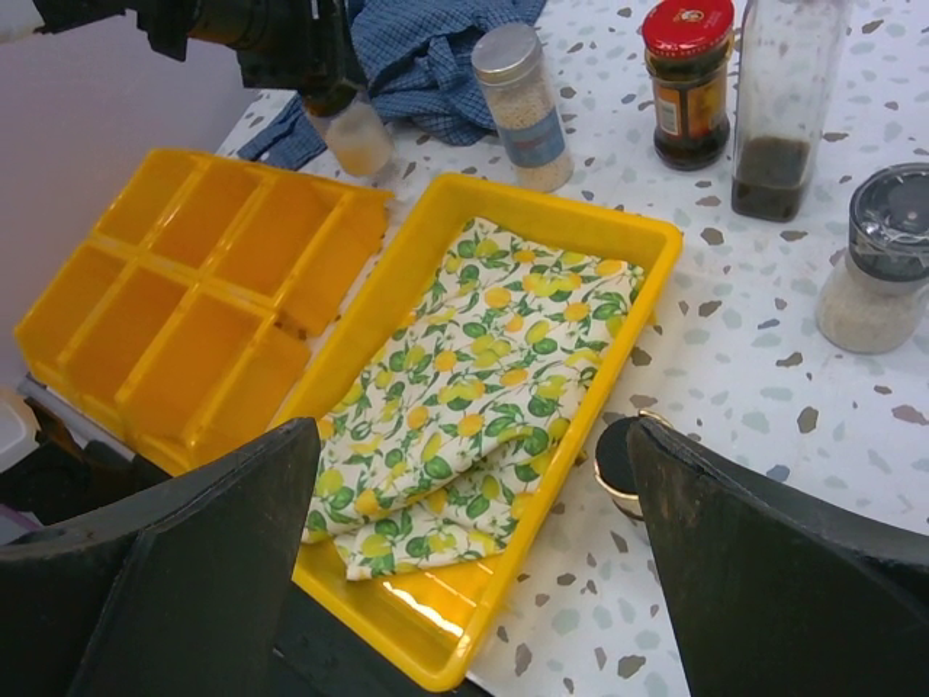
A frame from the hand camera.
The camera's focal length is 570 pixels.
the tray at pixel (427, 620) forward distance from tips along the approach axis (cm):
4.0
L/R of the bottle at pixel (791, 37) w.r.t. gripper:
right
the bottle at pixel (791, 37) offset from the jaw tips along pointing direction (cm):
28.2
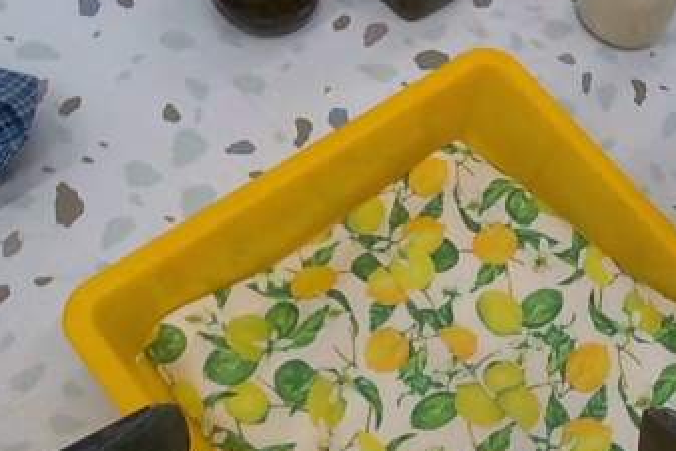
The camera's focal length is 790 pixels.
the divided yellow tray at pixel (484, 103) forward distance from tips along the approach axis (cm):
26.5
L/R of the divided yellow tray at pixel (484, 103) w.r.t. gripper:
right
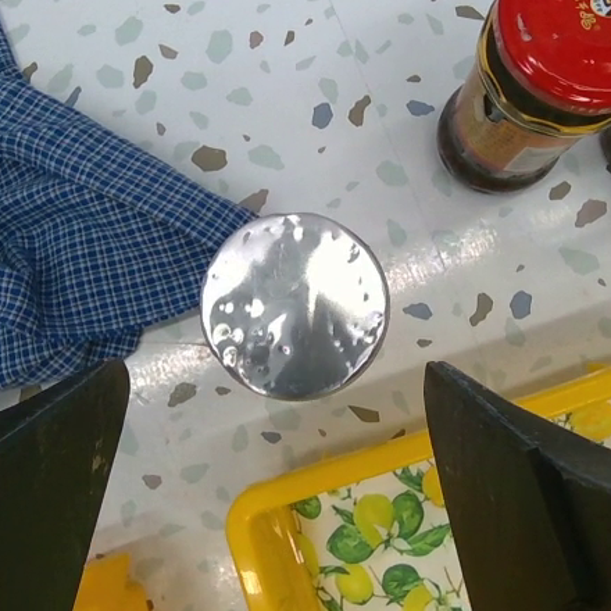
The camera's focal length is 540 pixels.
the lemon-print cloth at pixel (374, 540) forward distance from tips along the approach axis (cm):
0.6
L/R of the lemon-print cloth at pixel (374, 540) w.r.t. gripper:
right
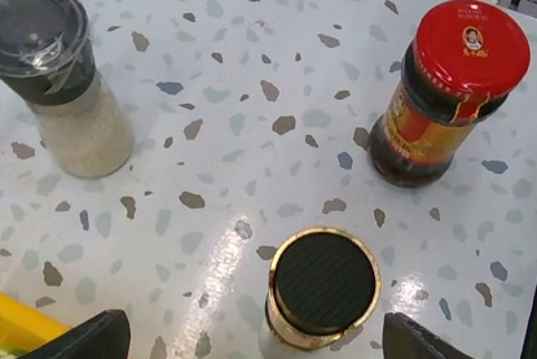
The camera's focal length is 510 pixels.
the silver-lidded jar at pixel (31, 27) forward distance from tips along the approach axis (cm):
18.5
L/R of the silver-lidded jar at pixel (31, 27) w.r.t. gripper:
left
